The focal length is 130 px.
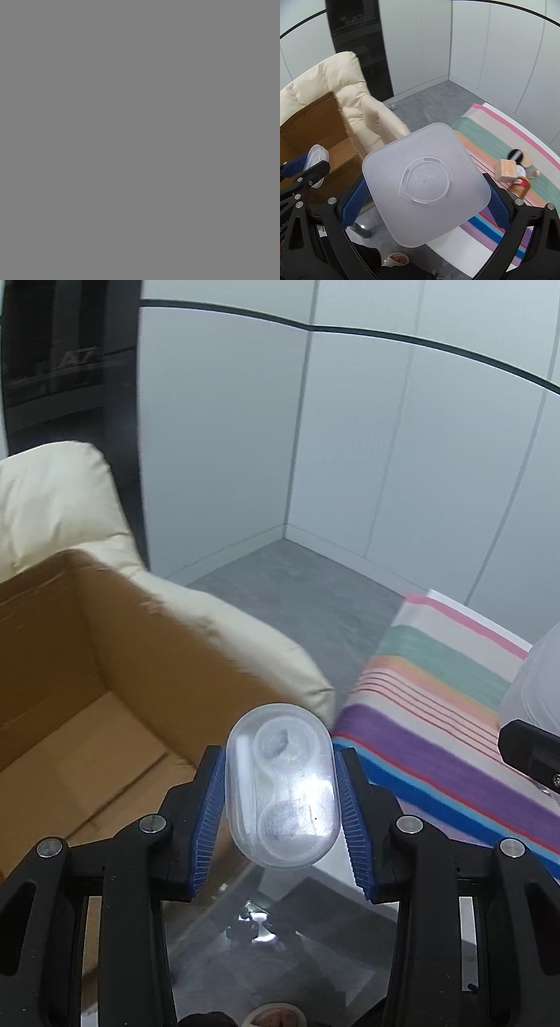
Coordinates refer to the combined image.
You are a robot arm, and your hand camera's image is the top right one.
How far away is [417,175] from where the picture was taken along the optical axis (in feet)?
0.298

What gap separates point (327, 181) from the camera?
0.180m

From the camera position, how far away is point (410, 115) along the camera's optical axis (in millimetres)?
1155

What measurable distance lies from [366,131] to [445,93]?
1.066m

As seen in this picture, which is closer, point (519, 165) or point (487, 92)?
point (519, 165)

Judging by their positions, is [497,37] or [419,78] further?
[419,78]

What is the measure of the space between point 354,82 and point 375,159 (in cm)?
52.2

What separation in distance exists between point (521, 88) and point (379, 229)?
1454mm

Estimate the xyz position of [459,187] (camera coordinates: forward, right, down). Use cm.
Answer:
(8.6, 2.7, 3.4)

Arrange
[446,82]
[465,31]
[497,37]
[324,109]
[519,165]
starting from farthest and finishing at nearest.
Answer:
[446,82]
[465,31]
[497,37]
[324,109]
[519,165]

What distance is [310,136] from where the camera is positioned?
0.373m

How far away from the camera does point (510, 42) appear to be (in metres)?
0.633

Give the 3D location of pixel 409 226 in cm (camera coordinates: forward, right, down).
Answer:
(7.8, -0.7, 6.0)

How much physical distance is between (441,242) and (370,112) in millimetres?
450

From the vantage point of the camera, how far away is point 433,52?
1.111 m

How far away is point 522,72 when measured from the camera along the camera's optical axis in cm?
71.4

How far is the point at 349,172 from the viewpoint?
0.206 meters
